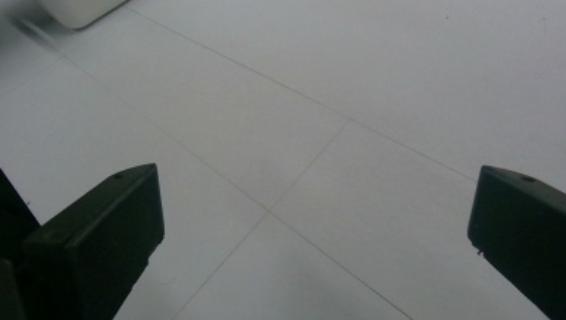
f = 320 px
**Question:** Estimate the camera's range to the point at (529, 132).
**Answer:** 20.8 cm

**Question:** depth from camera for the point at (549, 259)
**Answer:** 6.8 cm

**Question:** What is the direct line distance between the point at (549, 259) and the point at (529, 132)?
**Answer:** 18.0 cm

